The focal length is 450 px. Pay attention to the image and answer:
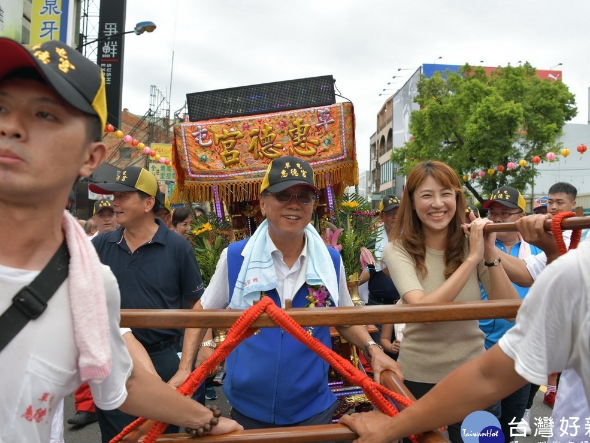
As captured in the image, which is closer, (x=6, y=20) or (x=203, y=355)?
(x=203, y=355)

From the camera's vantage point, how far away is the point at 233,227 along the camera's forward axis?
6.10m

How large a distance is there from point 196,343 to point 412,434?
4.07 ft

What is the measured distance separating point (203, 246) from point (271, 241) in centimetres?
254

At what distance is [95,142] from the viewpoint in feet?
3.93

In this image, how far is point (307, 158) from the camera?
17.7ft

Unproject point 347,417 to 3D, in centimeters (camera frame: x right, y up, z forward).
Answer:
(20, -75, 172)

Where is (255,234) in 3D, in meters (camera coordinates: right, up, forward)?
(-0.21, -0.07, 2.40)

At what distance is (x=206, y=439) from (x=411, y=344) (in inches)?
48.3

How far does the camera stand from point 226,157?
542cm

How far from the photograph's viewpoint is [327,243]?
14.2ft

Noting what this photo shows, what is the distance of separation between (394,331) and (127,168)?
276 cm

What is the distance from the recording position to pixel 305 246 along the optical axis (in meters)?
2.45

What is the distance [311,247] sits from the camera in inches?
95.0

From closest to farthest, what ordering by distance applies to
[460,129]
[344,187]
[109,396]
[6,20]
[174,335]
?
1. [109,396]
2. [174,335]
3. [344,187]
4. [6,20]
5. [460,129]

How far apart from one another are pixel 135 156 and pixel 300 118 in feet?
64.1

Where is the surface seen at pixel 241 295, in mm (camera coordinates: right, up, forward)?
(-264, -364, 2229)

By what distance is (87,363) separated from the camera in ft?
3.74

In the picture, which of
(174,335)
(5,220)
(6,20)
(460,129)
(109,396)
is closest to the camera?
(5,220)

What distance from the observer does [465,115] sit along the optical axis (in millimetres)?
21814

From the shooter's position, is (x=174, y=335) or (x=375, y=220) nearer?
(x=174, y=335)

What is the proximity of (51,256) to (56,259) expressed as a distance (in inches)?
0.7

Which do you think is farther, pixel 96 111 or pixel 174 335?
pixel 174 335
